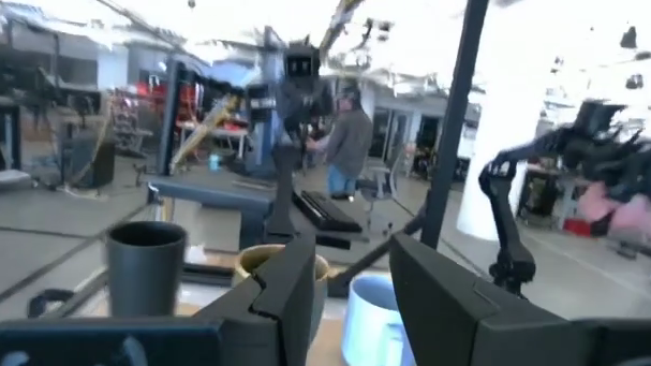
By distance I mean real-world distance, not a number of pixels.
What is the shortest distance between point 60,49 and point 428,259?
4.567 metres

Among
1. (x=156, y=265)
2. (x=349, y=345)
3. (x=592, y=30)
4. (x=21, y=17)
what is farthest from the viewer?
(x=21, y=17)

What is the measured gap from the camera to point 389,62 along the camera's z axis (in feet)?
11.052

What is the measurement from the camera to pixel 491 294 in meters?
0.066

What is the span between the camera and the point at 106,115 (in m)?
3.700

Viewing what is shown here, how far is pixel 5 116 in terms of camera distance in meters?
3.260

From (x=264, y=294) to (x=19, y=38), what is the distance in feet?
15.325

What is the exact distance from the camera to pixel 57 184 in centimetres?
346.4

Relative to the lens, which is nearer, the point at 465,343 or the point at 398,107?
the point at 465,343

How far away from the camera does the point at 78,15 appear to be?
3.234 m

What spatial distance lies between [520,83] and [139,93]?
380.9 cm

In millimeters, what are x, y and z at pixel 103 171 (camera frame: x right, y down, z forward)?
(-2374, -127, 3664)

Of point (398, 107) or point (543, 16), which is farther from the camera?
point (398, 107)

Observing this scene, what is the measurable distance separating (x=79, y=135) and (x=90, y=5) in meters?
1.268

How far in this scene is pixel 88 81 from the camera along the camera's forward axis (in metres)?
3.609

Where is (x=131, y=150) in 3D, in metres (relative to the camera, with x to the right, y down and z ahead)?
(-2.169, -0.360, 3.841)

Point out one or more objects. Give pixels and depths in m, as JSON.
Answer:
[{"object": "black cup", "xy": [144, 267], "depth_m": 0.325}]

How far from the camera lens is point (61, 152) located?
3489 mm
